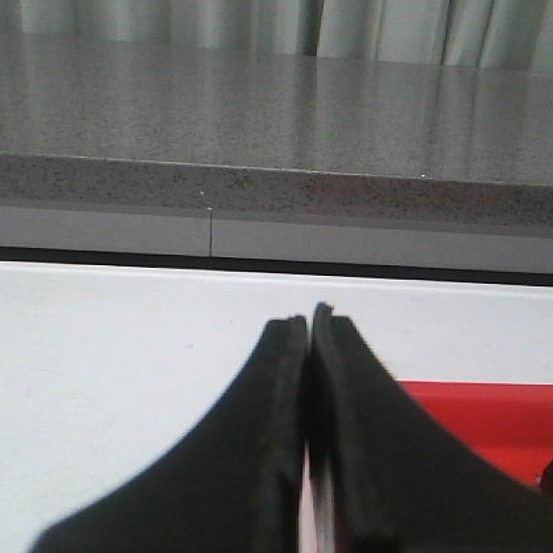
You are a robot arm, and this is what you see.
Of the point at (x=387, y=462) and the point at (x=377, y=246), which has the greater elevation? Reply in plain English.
It's the point at (x=387, y=462).
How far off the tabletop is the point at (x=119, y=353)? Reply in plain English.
It's 0.0 inches up.
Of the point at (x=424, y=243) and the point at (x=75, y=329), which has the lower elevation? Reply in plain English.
The point at (x=75, y=329) is lower.
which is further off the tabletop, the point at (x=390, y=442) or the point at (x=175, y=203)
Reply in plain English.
The point at (x=390, y=442) is higher.
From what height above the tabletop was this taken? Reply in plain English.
It's 10.7 inches up.
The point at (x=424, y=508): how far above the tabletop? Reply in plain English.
Its height is 8.8 inches.
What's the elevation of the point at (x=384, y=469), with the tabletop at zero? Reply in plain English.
Its height is 8.7 inches.
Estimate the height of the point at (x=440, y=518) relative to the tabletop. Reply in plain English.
It's 8.8 inches up.
